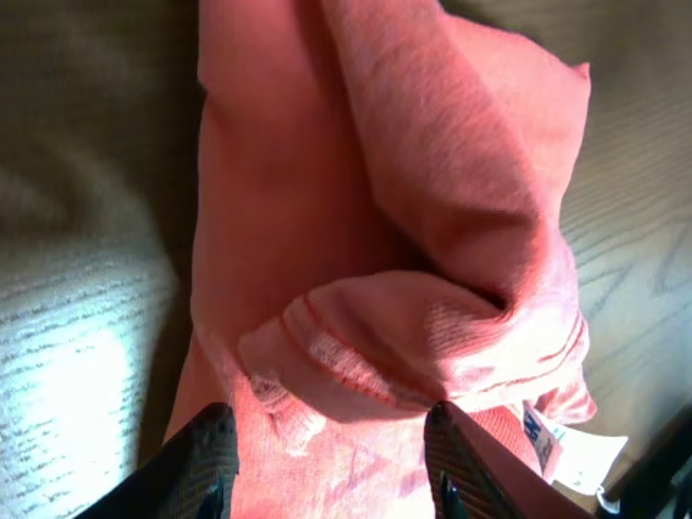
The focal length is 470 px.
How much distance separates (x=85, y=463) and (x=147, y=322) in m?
0.045

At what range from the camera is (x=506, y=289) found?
10.8cm

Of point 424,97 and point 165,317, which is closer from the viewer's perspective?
point 424,97

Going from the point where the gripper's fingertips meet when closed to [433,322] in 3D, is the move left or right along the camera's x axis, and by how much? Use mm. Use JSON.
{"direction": "right", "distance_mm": 23}

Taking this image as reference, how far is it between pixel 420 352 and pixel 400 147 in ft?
0.166

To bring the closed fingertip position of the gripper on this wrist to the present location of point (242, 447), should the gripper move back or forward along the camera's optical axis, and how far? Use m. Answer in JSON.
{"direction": "forward", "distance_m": 0.026}

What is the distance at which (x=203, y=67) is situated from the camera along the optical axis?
0.399 ft

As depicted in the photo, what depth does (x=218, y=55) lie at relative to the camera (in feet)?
0.392

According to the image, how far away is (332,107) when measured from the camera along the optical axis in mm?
127

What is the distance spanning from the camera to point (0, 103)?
0.104 metres

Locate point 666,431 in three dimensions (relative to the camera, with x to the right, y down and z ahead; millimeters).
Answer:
(284, 153, 418)

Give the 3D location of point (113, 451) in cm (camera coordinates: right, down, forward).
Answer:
(-6.9, 5.7, 13.6)

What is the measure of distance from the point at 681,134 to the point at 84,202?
350mm

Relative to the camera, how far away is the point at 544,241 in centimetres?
10.9

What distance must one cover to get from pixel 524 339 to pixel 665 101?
0.846ft

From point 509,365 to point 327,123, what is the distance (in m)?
0.078

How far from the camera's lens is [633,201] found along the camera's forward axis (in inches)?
11.40

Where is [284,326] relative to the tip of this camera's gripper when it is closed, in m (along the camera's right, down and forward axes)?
(-0.011, -0.018, 0.018)

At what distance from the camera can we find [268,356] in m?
0.114

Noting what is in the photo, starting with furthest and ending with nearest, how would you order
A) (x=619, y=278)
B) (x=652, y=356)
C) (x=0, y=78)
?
(x=652, y=356), (x=619, y=278), (x=0, y=78)

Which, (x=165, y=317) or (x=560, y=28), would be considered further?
(x=560, y=28)

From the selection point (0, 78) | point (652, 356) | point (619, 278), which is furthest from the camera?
point (652, 356)

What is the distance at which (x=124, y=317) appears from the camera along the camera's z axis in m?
0.130

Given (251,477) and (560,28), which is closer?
(251,477)

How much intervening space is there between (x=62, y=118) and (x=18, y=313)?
5.0 cm

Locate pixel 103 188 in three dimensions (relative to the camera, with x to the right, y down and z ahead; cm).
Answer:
(-6.3, -1.9, 12.0)

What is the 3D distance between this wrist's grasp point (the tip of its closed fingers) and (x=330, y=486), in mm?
47
